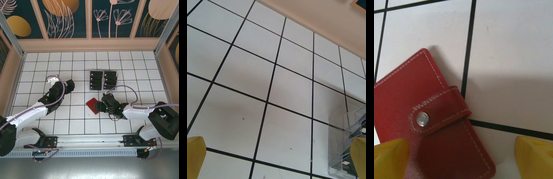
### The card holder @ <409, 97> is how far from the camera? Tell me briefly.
I'd estimate 0.110 m.

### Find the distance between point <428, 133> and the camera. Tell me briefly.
It's roughly 0.098 m from the lens.

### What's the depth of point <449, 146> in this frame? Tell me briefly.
Maybe 0.097 m.

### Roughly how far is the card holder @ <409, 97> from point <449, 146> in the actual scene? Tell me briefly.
Straight line: 0.047 m.

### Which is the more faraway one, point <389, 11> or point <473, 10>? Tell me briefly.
Point <389, 11> is the farther one.

